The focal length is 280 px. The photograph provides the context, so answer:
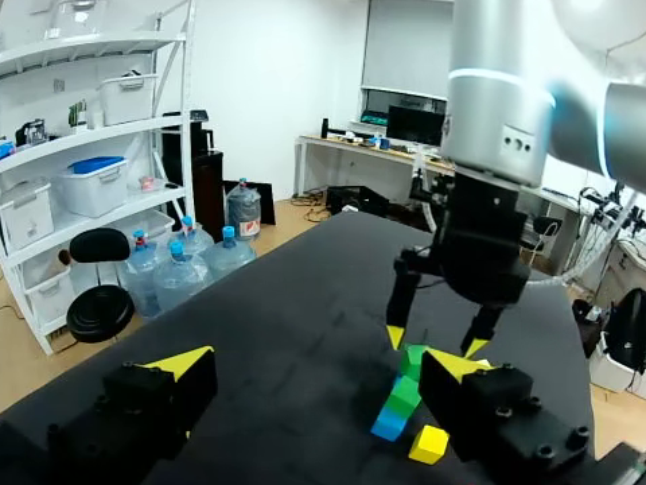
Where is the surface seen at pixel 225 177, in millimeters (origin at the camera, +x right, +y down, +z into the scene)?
(-798, -539, 2190)

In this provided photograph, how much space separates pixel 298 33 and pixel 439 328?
271.0cm

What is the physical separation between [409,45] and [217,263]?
2.874 m

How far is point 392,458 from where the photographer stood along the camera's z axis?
8.77 inches

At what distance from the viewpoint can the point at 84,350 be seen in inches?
35.57

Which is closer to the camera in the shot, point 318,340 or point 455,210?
point 455,210

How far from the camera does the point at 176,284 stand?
1.053 m

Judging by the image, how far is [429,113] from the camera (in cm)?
241.4

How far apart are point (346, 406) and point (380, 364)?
0.082m

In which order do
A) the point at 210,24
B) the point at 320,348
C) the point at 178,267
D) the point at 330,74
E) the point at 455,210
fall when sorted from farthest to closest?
the point at 330,74 > the point at 210,24 > the point at 178,267 > the point at 320,348 > the point at 455,210

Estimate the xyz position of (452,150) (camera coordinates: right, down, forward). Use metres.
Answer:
(0.101, -0.072, 0.195)

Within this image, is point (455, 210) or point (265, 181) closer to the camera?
point (455, 210)

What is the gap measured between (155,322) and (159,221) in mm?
1341

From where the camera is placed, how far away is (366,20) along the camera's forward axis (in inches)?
100.56

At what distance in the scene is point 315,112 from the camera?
2697mm

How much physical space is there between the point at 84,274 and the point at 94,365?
1136 millimetres

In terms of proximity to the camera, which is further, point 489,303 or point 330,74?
point 330,74

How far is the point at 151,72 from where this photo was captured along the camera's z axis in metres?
1.287

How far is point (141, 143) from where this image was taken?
1.473 metres

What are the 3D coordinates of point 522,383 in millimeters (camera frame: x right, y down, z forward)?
(58, 40, 59)

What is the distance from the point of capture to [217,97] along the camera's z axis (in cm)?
183.6

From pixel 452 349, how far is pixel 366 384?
0.152 metres

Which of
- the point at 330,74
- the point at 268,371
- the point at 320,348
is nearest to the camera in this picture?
the point at 268,371
